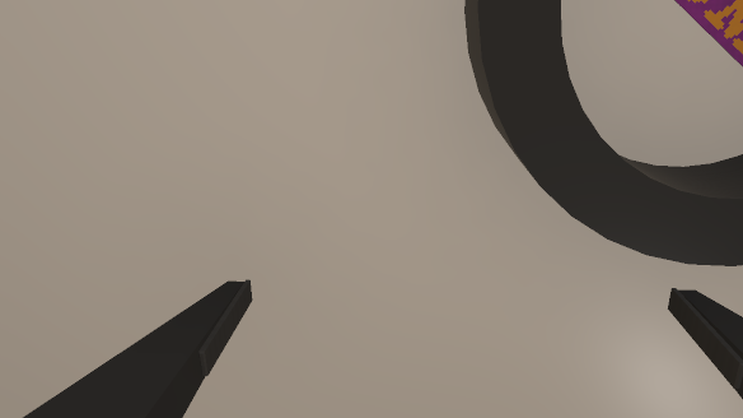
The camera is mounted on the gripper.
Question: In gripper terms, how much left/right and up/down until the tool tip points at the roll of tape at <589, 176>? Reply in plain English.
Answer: You'd go 2.3 cm to the right and 3.5 cm up.

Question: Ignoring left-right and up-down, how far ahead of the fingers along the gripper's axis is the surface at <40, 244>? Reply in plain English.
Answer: Something like 0.7 cm.

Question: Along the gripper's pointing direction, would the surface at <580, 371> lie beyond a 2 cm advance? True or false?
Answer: False

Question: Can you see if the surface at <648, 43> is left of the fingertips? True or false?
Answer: False

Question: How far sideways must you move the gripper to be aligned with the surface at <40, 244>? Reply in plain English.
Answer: Roughly 10.7 cm to the left.

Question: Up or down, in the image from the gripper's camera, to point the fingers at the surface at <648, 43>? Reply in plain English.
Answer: The gripper should go up.

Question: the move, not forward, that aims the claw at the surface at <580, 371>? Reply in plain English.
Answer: Just 3.5 cm to the right and 2.9 cm down.

